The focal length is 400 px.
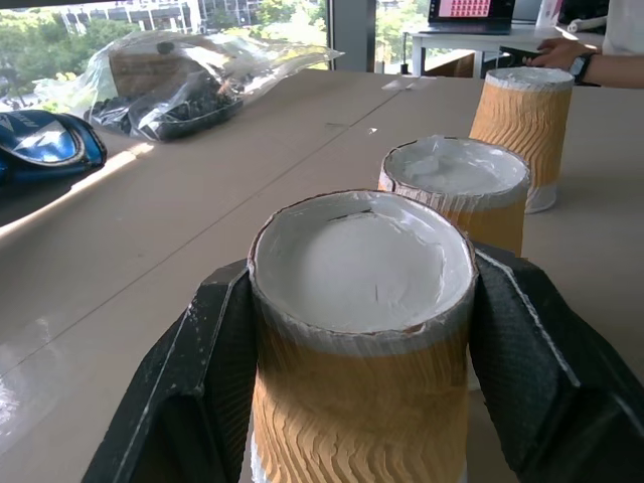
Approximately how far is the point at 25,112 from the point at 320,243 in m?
0.36

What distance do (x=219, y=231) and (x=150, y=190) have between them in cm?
10.3

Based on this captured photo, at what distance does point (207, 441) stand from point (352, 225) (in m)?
0.06

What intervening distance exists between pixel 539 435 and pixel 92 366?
18.3cm

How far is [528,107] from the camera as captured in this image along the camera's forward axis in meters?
0.24

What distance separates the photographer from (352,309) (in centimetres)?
7.9

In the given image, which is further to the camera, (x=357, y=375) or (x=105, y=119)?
(x=105, y=119)

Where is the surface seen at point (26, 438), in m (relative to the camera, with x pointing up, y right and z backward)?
(-0.074, -0.113, -0.151)

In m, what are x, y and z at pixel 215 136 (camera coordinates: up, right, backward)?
(0.120, -0.116, -0.438)

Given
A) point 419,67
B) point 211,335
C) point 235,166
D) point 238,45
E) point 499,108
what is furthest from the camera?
point 419,67

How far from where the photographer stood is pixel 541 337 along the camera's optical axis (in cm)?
6.2

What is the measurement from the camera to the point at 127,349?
0.19m

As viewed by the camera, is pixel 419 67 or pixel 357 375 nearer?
pixel 357 375

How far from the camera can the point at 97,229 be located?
0.927 feet

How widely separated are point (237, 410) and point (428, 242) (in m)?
0.06

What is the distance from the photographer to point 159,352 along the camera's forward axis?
66 mm

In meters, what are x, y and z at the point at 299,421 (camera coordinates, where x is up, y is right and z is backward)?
(-0.038, -0.005, -0.085)

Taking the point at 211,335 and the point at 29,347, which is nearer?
the point at 211,335

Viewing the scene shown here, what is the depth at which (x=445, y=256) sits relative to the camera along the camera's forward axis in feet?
0.29

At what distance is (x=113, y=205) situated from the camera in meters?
0.31

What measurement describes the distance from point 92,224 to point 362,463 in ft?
0.91

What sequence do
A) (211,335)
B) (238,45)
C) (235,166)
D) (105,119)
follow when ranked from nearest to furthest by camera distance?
1. (211,335)
2. (235,166)
3. (105,119)
4. (238,45)

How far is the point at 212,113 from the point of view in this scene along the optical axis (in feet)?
1.48
